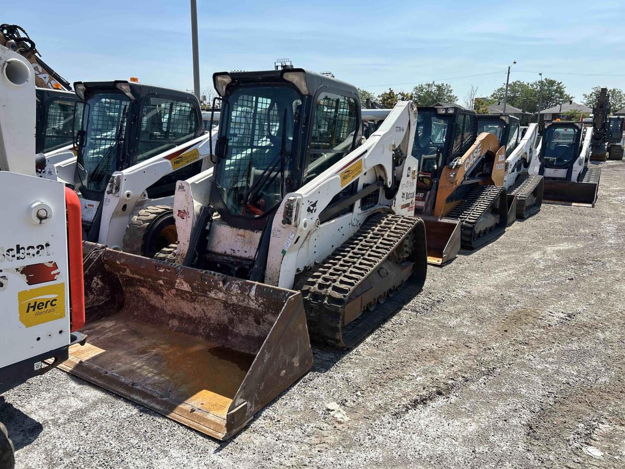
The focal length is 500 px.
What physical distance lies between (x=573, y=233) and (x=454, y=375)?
21.7 ft

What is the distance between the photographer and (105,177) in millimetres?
6613

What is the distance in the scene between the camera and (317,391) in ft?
12.3

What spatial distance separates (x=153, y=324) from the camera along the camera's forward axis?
183 inches

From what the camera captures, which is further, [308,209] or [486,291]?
[486,291]

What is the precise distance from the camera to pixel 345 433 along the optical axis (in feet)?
10.7

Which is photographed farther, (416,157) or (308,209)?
(416,157)

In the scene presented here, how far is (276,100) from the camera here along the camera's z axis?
4629 mm

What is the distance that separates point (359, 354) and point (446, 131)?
18.8 feet

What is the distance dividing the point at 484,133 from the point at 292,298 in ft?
24.5

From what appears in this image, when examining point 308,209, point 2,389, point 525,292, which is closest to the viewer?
point 2,389

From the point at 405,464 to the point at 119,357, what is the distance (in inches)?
94.8

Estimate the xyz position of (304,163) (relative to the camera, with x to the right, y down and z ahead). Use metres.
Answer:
(-0.07, -0.65, 4.54)

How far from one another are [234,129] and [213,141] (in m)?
1.72

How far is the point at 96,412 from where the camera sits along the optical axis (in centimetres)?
344

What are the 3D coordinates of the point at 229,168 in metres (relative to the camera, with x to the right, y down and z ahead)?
(-0.81, -0.65, 4.88)

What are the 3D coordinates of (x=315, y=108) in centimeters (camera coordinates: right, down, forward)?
(3, -115, 454)

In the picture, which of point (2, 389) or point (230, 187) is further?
point (230, 187)

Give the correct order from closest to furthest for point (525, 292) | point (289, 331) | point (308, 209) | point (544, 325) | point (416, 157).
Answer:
point (289, 331), point (308, 209), point (544, 325), point (525, 292), point (416, 157)

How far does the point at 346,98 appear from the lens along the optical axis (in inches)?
199

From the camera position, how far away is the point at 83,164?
22.1ft

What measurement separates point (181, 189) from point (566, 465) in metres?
3.79

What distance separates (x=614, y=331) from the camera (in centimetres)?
493
